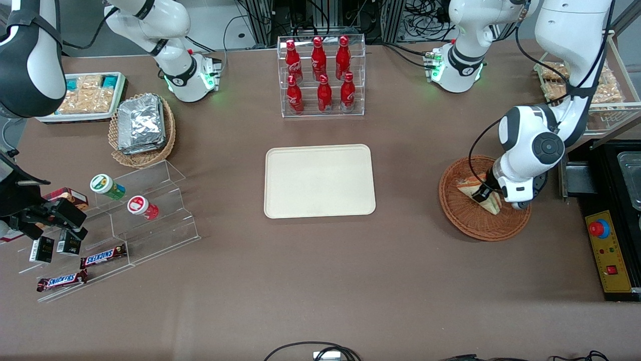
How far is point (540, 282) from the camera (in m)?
0.991
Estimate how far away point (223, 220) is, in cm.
111.4
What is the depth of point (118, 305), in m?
1.016
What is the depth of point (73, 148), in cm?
124.7
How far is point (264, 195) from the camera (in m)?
1.137
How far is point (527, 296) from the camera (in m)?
0.978
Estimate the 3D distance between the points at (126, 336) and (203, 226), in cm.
38.0
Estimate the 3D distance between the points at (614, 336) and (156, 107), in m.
1.620
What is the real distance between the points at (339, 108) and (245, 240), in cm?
59.0
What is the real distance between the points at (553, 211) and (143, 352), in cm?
133.8
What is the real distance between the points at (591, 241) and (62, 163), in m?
1.827
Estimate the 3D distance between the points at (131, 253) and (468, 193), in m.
1.116
